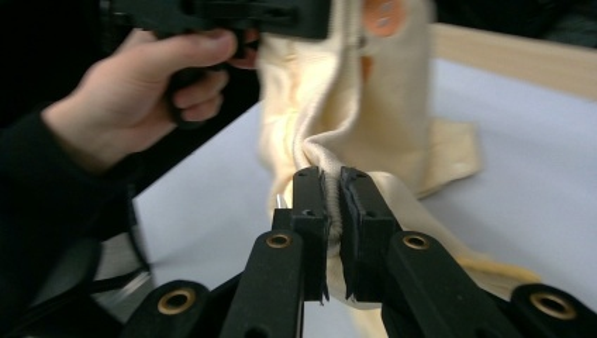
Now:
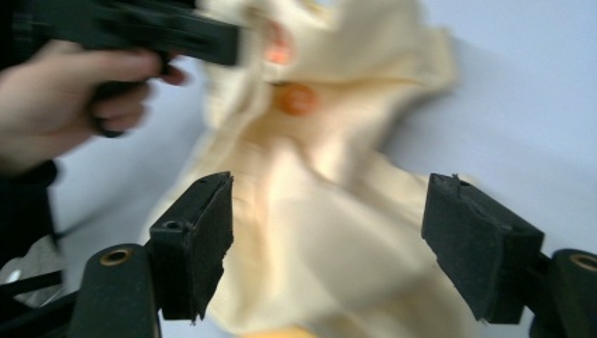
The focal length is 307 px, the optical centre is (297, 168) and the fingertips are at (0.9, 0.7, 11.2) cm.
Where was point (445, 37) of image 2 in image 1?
[472, 131]
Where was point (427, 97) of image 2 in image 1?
[457, 179]
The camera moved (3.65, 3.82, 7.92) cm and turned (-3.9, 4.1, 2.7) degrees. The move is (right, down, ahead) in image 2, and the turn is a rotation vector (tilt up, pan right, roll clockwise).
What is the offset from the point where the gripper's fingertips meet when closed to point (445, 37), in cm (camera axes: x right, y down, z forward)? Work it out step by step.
In image 1: (472, 131)
Lens distortion: small
Corrected for the turn = (472, 131) rotated by (3.9, -4.1, -2.7) degrees = (443, 104)
Parallax in y = 104 - 37 = 67 px
Pixels from centre = 104 - 168 = -64 px
Depth = (focal length × move down - pixels from centre × move ahead) / parallax = (307 × 3.82 - (-64) × 7.92) / 67 = (1172.74 - (-506.88)) / 67 = 1679.62 / 67 = 25.1 cm
Right of the camera = (x - centre x) × depth / focal length = (445 - 297) × 25.1 / 307 = 12.1 cm
Down from the camera = (y - centre y) × depth / focal length = (37 - 168) × 25.1 / 307 = -10.7 cm
Offset = (right, down, depth) - fingertips = (12.1, -10.7, 25.1) - (0.9, 0.7, 11.2) = (11.2, -11.4, 13.9) cm
Between the fingers? no
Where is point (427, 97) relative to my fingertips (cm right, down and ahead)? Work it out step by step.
In image 1: (457, 179)
Lens distortion: small
Corrected for the turn = (457, 179) rotated by (3.9, -4.1, -2.7) degrees = (430, 151)
Parallax in y = 151 - 97 = 54 px
Pixels from centre = 151 - 168 = -17 px
Depth = (focal length × move down - pixels from centre × move ahead) / parallax = (307 × 3.82 - (-17) × 7.92) / 54 = (1172.74 - (-134.64)) / 54 = 1307.38 / 54 = 24.2 cm
Right of the camera = (x - centre x) × depth / focal length = (427 - 297) × 24.2 / 307 = 10.2 cm
Down from the camera = (y - centre y) × depth / focal length = (97 - 168) × 24.2 / 307 = -5.6 cm
Offset = (right, down, depth) - fingertips = (10.2, -5.6, 24.2) - (0.9, 0.7, 11.2) = (9.3, -6.3, 13.0) cm
Between the fingers? no
